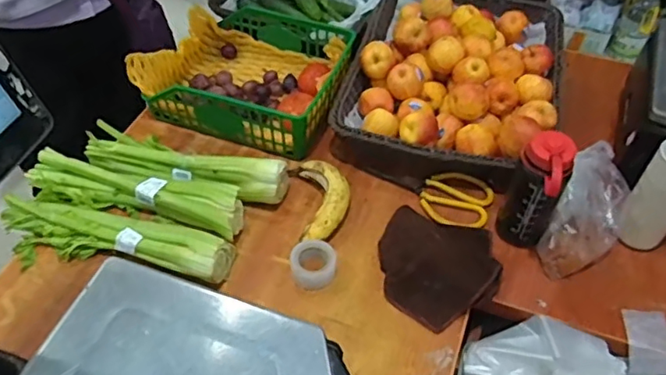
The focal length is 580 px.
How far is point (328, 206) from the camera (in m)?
0.810
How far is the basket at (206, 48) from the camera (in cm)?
97.1
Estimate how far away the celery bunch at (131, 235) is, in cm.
76.3
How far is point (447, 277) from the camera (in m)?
0.733
